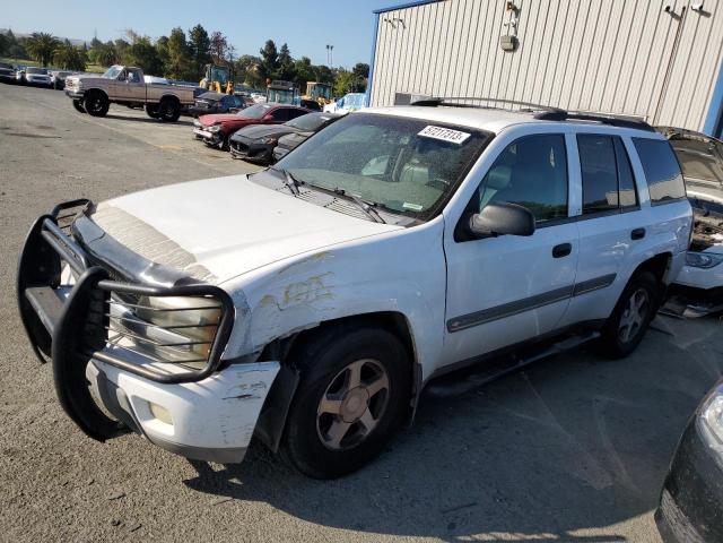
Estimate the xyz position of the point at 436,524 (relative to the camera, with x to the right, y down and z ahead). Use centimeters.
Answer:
(34, 115, 263)

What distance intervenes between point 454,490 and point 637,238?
245 centimetres

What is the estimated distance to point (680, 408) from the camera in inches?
160

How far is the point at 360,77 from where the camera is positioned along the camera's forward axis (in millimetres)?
70000

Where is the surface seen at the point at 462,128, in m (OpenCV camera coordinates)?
(0.59, -0.83, 3.36)

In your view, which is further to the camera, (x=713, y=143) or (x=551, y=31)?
(x=551, y=31)

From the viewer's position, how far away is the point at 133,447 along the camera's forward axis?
2904 mm

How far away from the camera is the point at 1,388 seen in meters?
3.25

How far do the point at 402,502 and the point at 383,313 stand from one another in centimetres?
90

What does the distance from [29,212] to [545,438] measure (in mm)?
6509

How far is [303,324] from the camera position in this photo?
2387mm

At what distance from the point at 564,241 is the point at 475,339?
0.89 metres

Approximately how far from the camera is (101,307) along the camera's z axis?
7.57ft

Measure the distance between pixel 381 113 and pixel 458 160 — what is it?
915 millimetres

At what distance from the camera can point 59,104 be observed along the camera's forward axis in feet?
84.4

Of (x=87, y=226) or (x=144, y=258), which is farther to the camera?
(x=87, y=226)

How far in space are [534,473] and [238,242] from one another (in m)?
1.99

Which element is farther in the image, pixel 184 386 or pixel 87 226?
pixel 87 226

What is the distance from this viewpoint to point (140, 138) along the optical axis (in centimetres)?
1662

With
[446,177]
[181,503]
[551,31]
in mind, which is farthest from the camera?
[551,31]

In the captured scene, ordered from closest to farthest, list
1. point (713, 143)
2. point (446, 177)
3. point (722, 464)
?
point (722, 464) < point (446, 177) < point (713, 143)

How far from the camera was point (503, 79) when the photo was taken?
13.4m

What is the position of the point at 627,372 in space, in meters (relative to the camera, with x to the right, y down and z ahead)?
(2.10, 0.80, 4.54)
